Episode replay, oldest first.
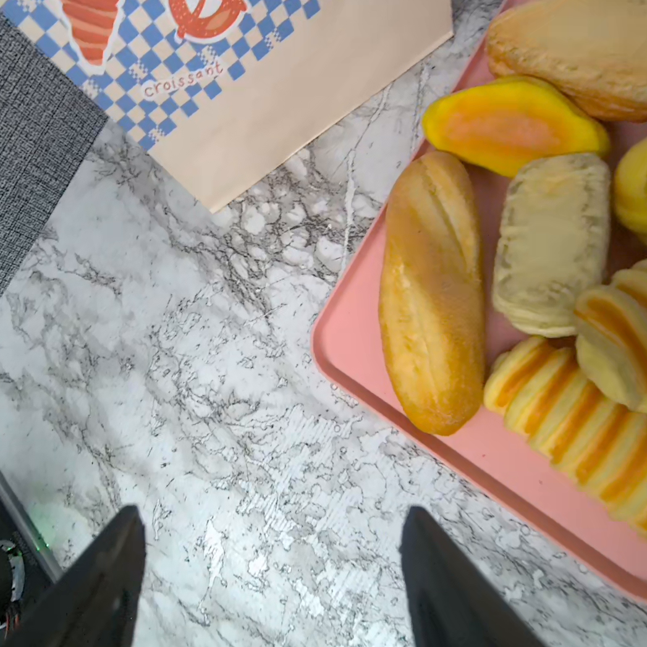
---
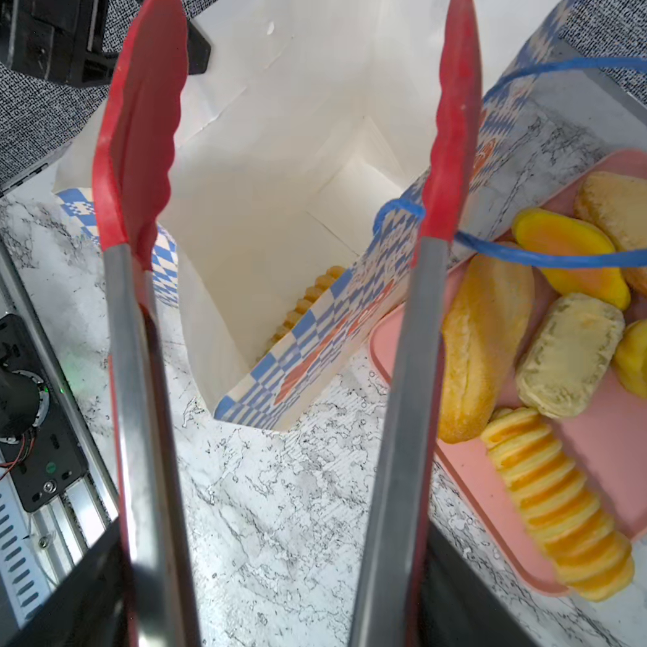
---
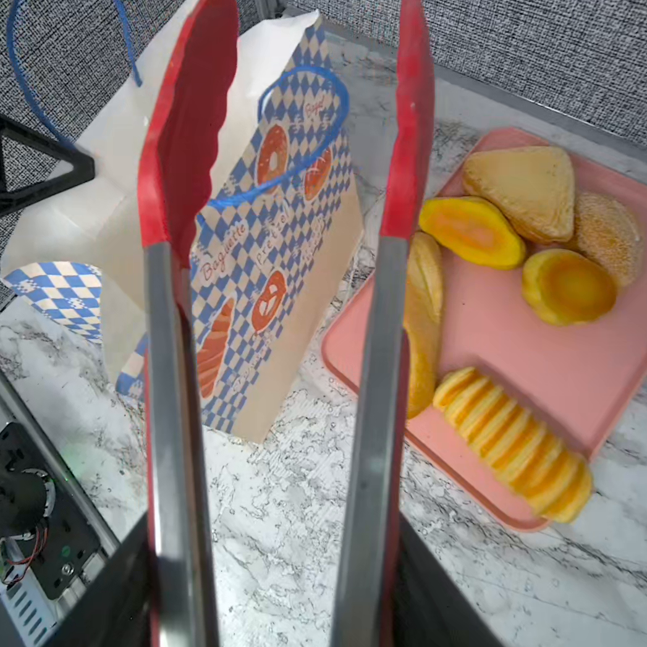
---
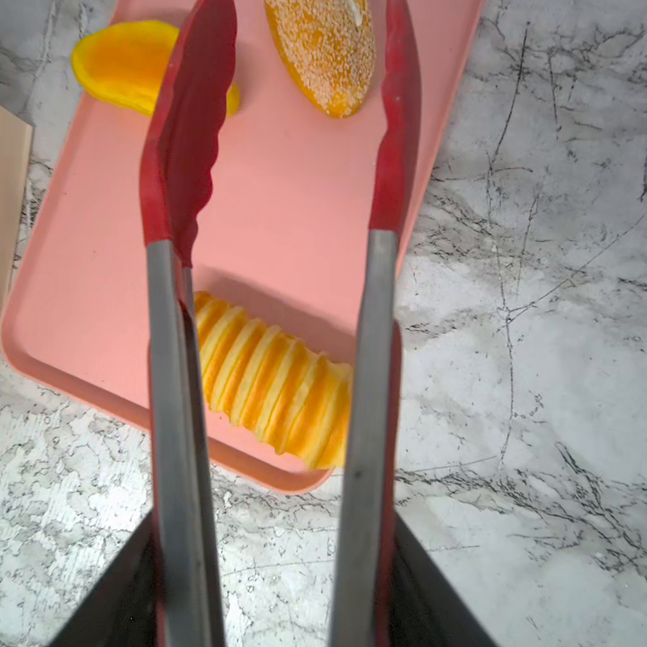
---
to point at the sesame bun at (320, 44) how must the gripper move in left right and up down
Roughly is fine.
1 inch to the right and 4 inches up.
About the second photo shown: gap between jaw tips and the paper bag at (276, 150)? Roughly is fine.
12 inches.
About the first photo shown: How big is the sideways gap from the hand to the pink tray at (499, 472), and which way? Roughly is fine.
Roughly 6 inches to the right for the pink tray at (499, 472).
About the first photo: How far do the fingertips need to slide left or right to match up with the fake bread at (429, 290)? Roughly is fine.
It comes to 4 inches to the right.
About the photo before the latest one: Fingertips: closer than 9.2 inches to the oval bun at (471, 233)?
no
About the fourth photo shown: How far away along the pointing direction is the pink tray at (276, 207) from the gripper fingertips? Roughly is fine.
Something like 9 inches.
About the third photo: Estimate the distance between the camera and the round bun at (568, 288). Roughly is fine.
About 16 inches from the camera.
